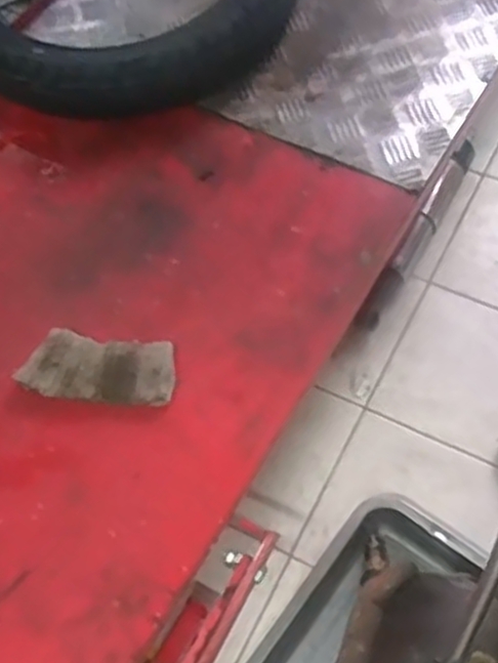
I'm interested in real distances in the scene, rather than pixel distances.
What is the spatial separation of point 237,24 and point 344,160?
0.715ft

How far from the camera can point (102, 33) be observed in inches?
42.06

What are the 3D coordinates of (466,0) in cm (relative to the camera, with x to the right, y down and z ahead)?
(28.3, -43.0, 100.8)

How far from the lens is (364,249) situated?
33.01 inches

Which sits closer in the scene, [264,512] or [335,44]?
[264,512]

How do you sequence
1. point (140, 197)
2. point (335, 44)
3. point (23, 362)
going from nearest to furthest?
point (23, 362) → point (140, 197) → point (335, 44)

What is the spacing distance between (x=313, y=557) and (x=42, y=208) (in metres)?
0.513

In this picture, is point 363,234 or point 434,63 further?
point 434,63

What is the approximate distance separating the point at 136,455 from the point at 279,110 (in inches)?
18.15

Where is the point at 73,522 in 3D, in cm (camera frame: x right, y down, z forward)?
(-16.5, 18.0, 73.9)

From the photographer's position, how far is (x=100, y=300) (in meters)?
0.860

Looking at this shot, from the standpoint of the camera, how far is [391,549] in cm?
85.5

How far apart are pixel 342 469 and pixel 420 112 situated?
1.430 feet

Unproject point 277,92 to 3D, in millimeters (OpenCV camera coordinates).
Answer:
(36, -296, 975)

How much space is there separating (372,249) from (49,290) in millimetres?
358

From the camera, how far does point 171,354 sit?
2.606 feet

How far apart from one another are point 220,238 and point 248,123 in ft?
0.554

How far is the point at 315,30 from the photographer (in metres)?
1.030

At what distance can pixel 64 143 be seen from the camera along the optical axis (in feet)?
3.237

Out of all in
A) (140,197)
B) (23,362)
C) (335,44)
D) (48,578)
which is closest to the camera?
(48,578)

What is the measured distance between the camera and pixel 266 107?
0.964 meters

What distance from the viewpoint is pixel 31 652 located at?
0.685m
